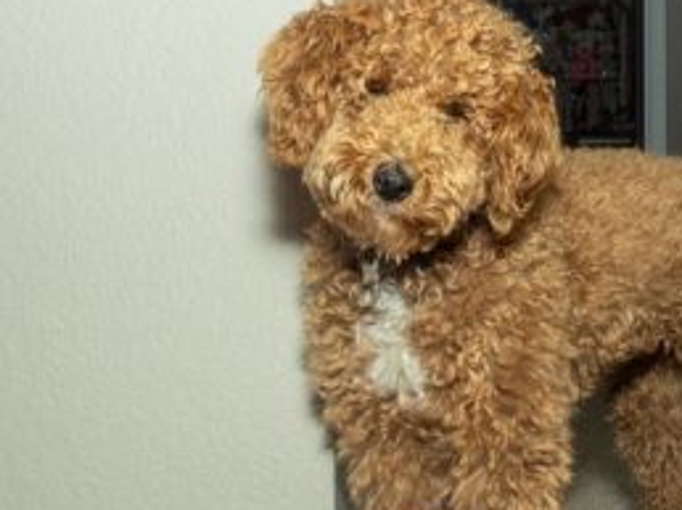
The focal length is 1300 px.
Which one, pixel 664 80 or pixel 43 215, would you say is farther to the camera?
pixel 664 80

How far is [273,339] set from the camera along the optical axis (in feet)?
5.44

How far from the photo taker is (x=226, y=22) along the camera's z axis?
1.63 m

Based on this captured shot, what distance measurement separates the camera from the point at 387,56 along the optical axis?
1317 millimetres

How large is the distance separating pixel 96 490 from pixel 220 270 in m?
0.33

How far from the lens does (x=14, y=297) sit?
1659 mm

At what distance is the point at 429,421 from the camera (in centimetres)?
145

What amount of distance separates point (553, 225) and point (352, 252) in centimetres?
25

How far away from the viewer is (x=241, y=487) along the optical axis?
5.49 feet

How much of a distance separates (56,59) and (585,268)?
2.32 ft

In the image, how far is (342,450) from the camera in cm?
154

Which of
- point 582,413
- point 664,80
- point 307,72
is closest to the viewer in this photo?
point 307,72

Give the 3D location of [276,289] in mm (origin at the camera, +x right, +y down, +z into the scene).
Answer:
(-82, 43, 1651)

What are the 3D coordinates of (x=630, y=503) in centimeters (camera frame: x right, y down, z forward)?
(55, 47, 249)

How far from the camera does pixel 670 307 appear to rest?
1.77m

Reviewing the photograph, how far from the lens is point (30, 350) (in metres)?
1.66

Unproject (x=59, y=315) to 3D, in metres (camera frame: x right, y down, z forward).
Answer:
(-0.36, 0.08, 1.66)

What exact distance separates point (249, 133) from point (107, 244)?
0.23 meters

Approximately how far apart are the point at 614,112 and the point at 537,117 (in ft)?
23.6

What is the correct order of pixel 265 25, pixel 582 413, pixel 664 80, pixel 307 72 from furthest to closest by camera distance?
pixel 664 80 > pixel 582 413 > pixel 265 25 > pixel 307 72

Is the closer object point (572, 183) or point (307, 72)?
point (307, 72)

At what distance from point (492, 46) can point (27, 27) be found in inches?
24.9
